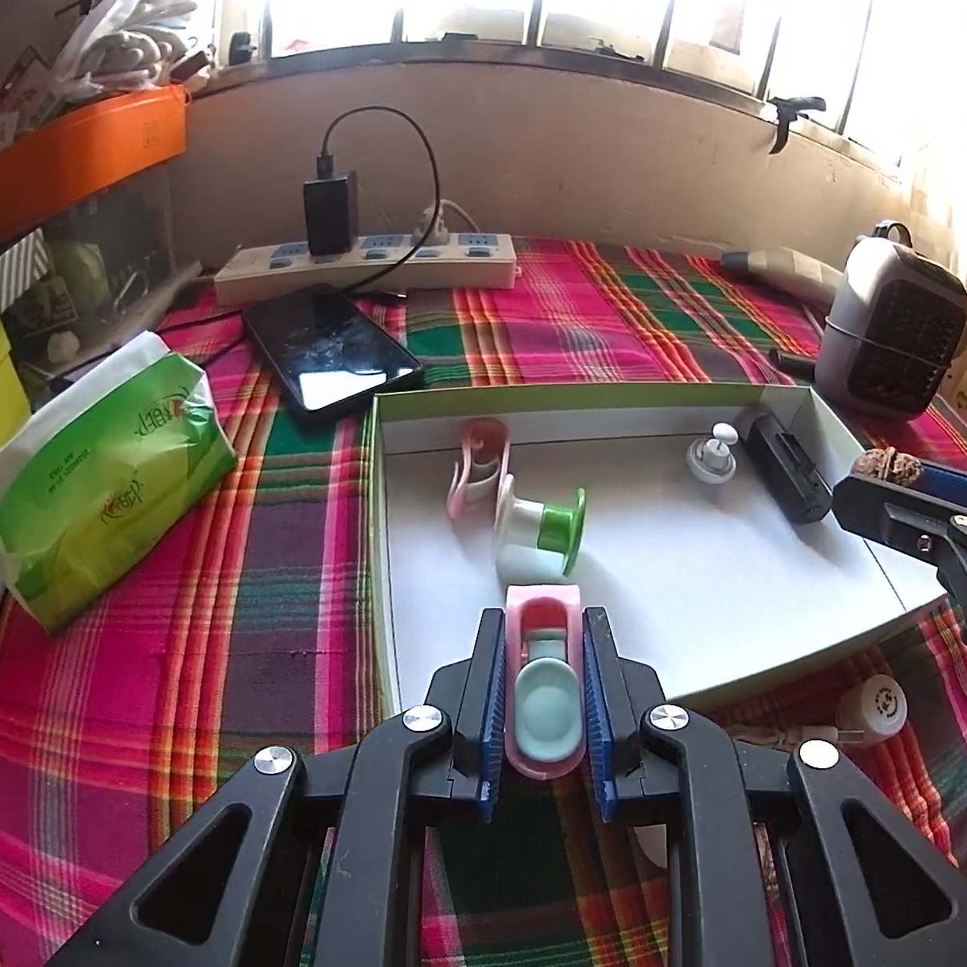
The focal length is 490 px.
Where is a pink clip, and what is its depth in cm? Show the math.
Position in the image: (487, 444)
Endpoints: (456, 465), (504, 476)
Apparent size = √((504 - 456)² + (476 - 465)²) = 49 px
True size ≈ 2.1 cm
Depth = focal length · true size / apparent size = 490 · 2.1 / 49 = 21.0 cm
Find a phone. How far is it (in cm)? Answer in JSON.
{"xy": [332, 358], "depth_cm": 26.1}
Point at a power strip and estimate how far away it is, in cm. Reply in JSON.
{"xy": [473, 261], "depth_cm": 34.6}
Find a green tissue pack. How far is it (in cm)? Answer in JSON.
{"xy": [125, 451], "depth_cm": 15.5}
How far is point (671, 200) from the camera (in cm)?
48.6
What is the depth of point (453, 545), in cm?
19.4
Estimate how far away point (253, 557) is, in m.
0.178
